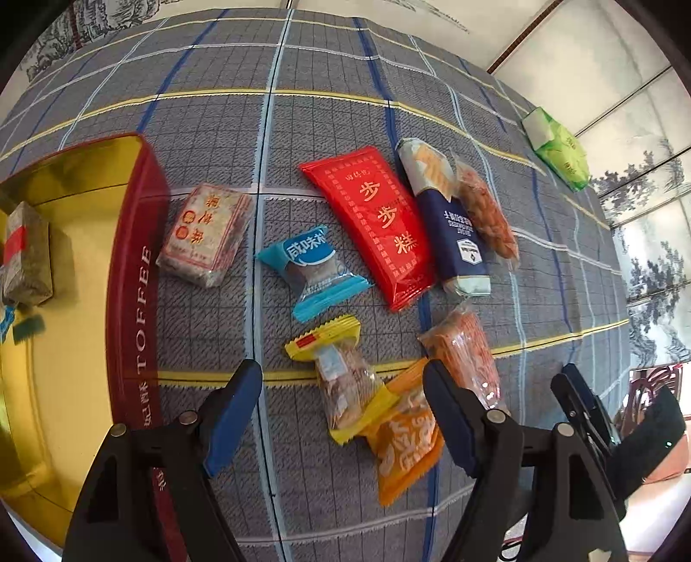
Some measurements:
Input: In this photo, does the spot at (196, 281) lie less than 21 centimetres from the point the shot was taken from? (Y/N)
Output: Y.
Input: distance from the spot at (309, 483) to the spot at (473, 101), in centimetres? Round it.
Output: Around 45 centimetres.
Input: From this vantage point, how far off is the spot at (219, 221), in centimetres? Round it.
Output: Around 12 centimetres.
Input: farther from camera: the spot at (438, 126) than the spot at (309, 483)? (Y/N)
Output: Y.
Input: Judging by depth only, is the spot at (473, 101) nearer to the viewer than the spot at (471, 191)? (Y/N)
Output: N.
